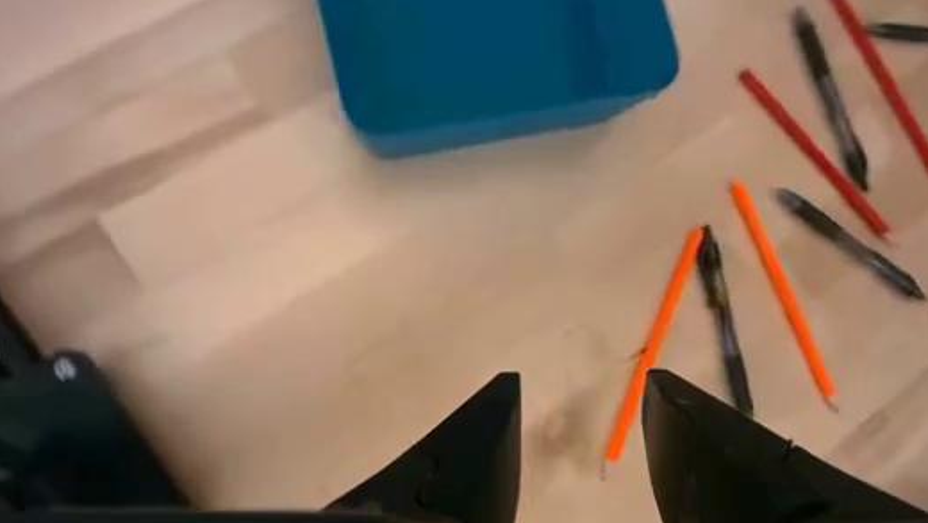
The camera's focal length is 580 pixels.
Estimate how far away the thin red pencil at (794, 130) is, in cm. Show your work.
True size ≈ 16.0 cm
Edge pixels: (742, 71), (886, 234)
Size in the image = √((886 − 742)² + (234 − 71)²) = 217 px
Distance = focal length × true size ÷ size in the image = 580 × 16.0 ÷ 217 = 42.8 cm
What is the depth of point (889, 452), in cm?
41.2
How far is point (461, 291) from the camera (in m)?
0.353
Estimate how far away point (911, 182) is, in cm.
43.0
